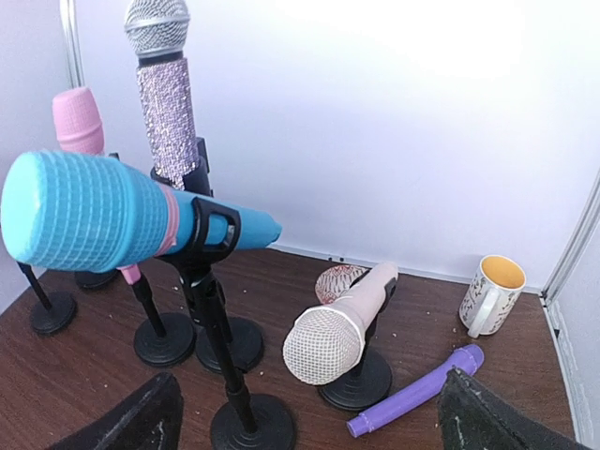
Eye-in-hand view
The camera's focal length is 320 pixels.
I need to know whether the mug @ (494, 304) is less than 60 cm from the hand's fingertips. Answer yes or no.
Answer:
yes
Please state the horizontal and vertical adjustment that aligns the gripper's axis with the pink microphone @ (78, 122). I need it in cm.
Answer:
left by 19.3 cm, up by 8.0 cm
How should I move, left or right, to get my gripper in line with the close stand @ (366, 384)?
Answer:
right
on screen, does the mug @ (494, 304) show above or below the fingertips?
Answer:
above
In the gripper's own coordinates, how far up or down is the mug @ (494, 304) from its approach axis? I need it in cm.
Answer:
down by 19.6 cm
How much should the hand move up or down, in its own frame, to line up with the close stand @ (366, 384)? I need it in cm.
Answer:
down by 28.3 cm
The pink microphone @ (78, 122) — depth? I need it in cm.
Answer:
21.2 cm
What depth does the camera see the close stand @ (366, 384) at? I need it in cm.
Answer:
40.3 cm
